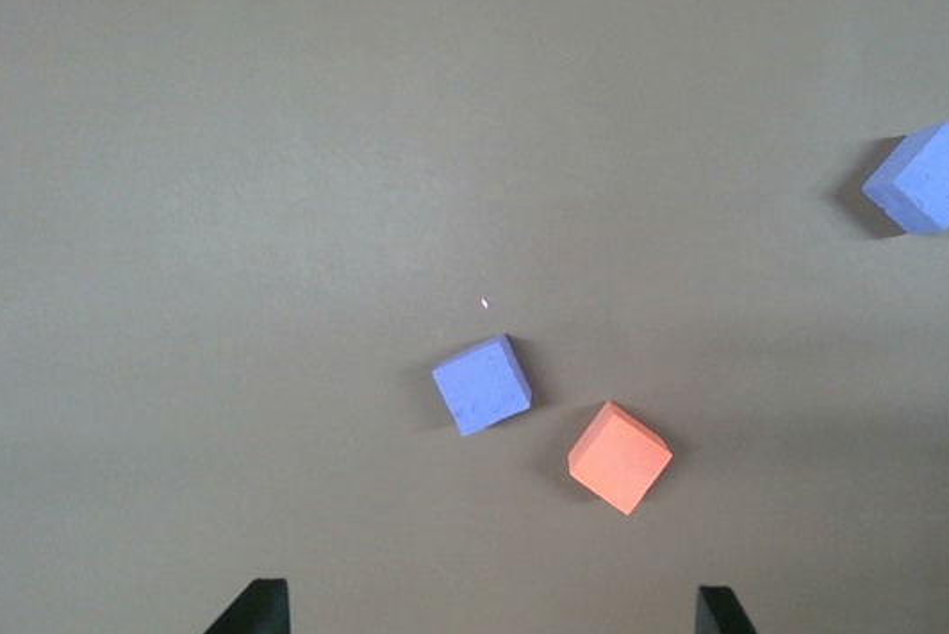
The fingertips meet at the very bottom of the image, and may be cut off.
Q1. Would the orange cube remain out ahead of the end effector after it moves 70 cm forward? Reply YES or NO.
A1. NO

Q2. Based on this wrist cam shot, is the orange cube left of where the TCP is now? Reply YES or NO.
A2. NO

